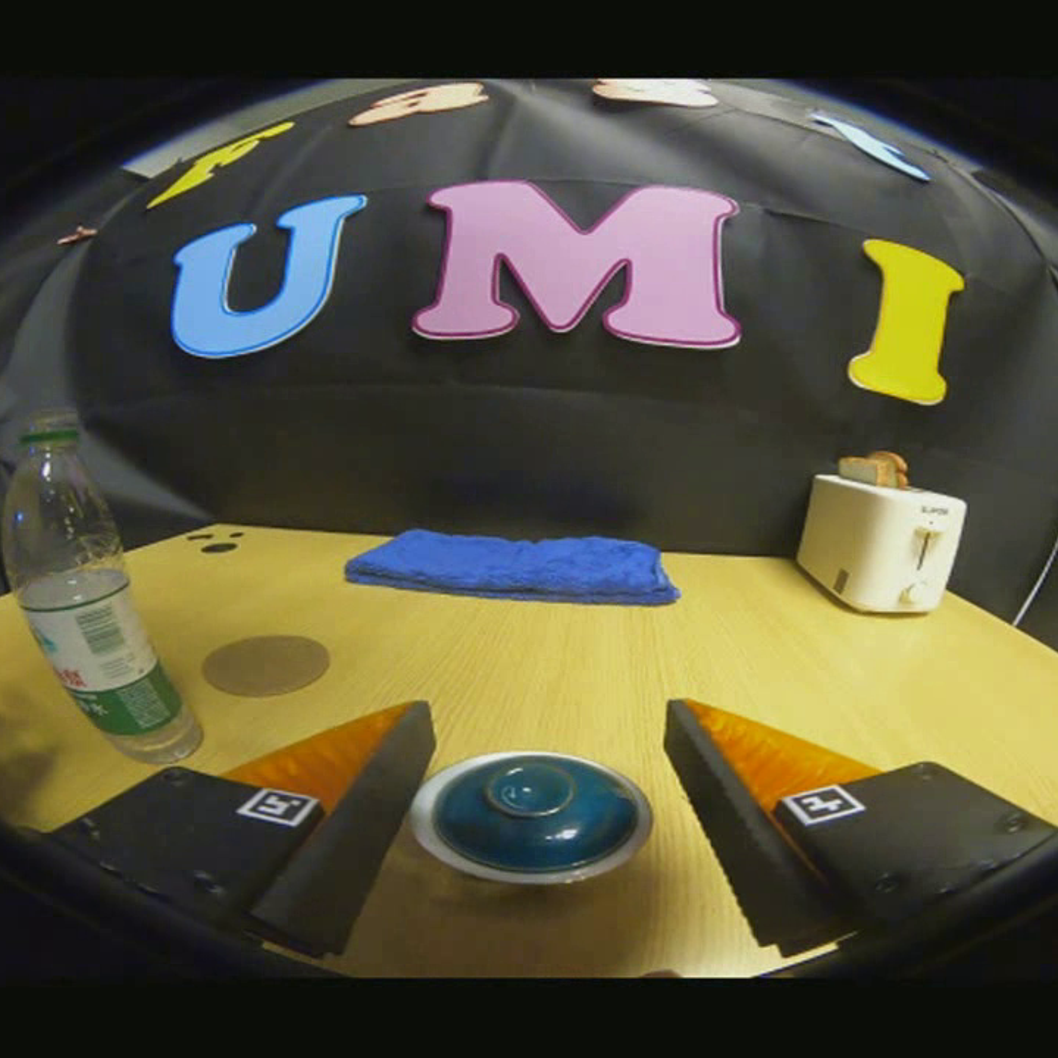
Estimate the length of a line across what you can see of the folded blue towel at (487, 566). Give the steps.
True span ≈ 37.0 cm
Opposite edges: (350, 561), (666, 573)
Span in the image = sqrt((666 - 350)^2 + (573 - 561)^2) = 316 px
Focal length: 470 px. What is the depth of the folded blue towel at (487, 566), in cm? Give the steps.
Depth = focal length * true span / span in the image = 470 * 37.0 / 316 = 55.0 cm
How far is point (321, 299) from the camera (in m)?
0.518
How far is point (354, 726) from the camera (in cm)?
12.2
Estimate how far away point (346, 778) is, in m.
0.090
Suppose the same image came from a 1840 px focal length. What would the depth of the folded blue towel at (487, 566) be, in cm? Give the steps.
Depth = focal length * true span / span in the image = 1840 * 37.0 / 316 = 215.4 cm
